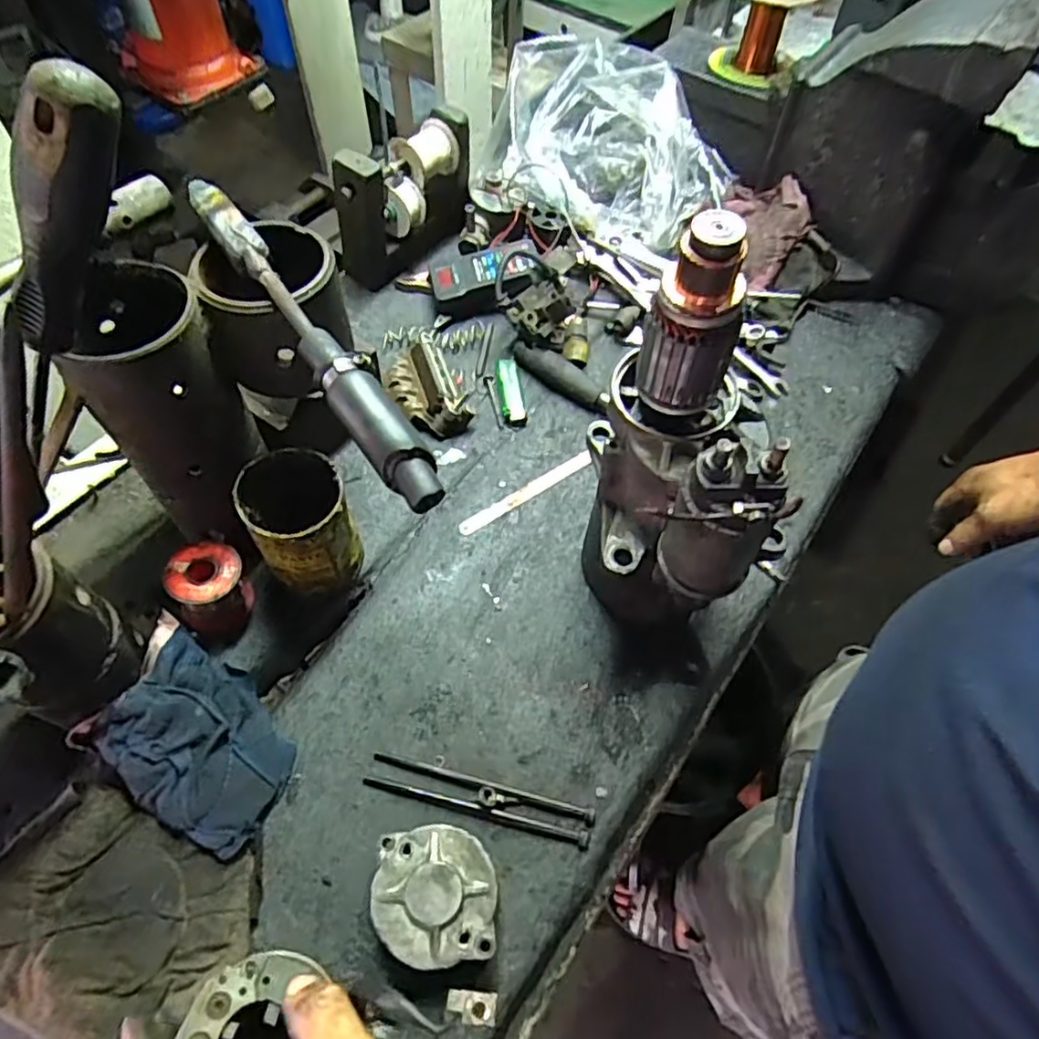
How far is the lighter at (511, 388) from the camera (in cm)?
66.2
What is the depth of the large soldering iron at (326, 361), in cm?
37.8
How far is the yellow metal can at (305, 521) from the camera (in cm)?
51.2
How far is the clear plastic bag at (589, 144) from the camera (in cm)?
76.5
